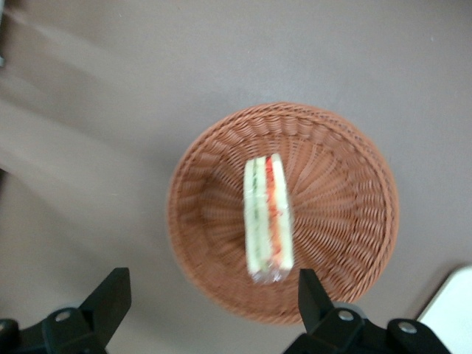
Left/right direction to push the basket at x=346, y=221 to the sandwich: left.
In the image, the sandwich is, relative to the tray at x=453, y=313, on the left.
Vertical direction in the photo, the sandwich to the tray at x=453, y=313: down.
